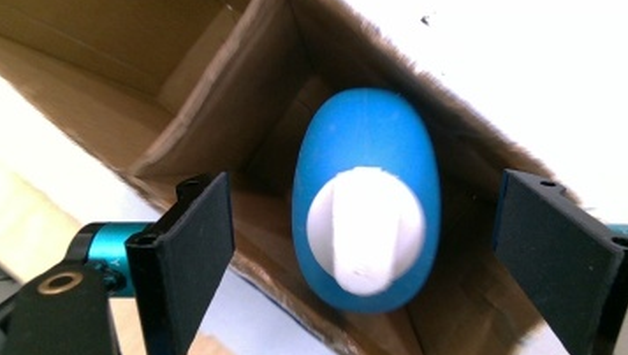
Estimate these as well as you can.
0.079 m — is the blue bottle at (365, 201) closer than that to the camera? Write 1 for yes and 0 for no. 0
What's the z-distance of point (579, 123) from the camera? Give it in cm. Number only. 27.8
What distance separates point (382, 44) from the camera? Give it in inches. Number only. 5.2
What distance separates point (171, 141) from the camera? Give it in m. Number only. 0.150
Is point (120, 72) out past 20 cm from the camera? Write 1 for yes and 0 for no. 1
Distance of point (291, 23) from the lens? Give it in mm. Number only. 184
